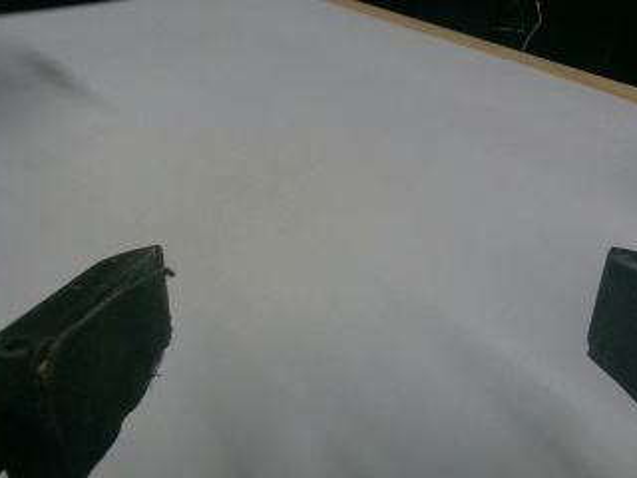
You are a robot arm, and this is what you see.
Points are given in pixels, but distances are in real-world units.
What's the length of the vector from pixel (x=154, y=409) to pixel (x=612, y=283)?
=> about 14.5 centimeters
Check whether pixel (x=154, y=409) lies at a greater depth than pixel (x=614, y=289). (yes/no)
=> yes
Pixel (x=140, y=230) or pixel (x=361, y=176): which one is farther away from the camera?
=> pixel (x=361, y=176)
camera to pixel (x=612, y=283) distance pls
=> about 8.0 centimeters
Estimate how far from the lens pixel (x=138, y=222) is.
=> about 22.7 centimeters
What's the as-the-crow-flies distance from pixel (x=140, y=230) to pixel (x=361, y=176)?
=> about 12.7 centimeters
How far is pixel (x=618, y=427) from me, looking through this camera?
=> about 14.9 centimeters
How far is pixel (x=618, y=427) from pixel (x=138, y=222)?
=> about 22.8 centimeters
